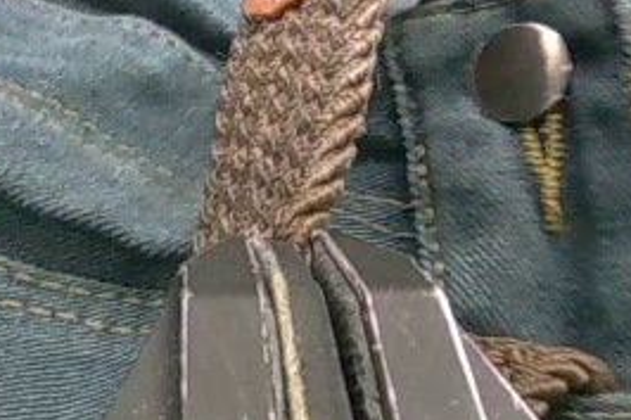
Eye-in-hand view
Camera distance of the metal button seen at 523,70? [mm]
150 mm.
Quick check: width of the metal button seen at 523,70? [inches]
0.6 in.
